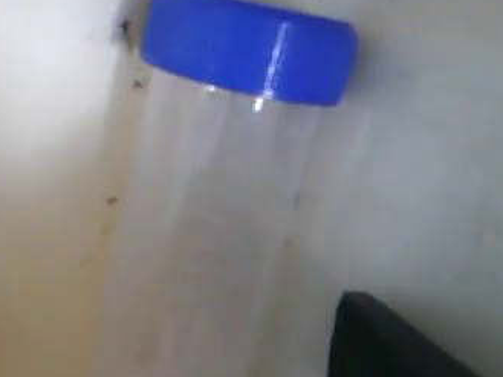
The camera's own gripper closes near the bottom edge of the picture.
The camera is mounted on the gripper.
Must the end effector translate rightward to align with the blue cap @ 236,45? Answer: Yes.
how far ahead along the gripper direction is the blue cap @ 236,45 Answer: Something like 0.009 m.
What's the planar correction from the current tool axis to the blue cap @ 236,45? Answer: It's 0.011 m to the right and 0.050 m up in the gripper's frame.
